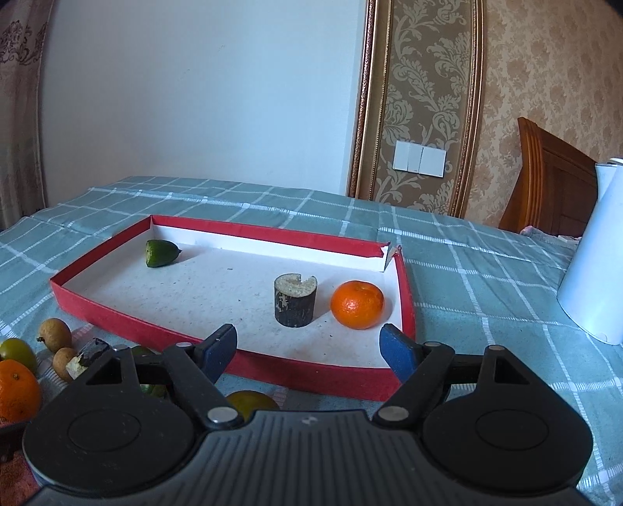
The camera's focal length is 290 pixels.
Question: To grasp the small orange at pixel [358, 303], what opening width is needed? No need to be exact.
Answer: It measures about 4 centimetres.

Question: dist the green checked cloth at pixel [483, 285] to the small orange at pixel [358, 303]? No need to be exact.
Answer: It's about 21 centimetres.

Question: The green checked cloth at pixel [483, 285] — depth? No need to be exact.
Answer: The depth is 33 centimetres.

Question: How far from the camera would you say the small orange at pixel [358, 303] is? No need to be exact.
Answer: The camera is 23 centimetres from the small orange at pixel [358, 303].

